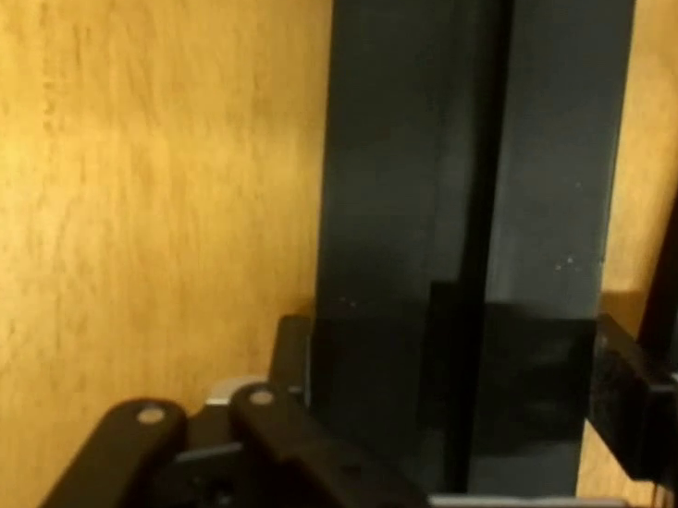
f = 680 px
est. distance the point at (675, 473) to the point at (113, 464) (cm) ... 8.0
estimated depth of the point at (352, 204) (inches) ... 5.8
